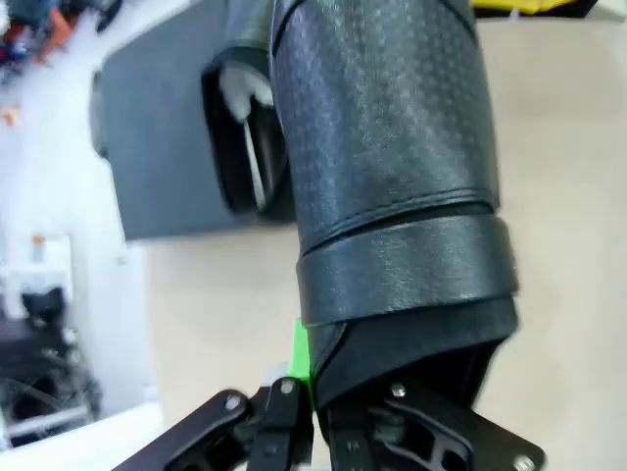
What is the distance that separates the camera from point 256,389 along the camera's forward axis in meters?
0.410

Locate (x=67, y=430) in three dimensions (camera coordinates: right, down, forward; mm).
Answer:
(-1946, 1472, 1991)

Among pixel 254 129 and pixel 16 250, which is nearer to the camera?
pixel 254 129

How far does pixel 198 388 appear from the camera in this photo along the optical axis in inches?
17.55

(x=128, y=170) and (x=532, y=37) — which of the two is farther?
(x=128, y=170)

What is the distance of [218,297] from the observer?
16.99 inches

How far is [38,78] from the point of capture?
8.338ft

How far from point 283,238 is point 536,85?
324 mm

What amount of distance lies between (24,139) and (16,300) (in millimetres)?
1548

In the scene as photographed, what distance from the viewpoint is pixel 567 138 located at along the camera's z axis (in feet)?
0.928

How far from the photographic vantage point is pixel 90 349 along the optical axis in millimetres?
1955

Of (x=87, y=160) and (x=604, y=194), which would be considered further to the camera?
(x=87, y=160)

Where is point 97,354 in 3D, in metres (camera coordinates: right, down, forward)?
(-1.425, 0.738, 1.924)

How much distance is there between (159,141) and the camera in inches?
14.37

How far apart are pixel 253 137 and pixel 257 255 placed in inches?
6.42

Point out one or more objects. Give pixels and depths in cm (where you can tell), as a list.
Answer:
- glossy black shoe (392, 177)
- flat black stand (167, 137): 36.0 cm

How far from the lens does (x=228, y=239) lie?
427 millimetres

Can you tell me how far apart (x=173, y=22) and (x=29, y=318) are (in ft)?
9.388
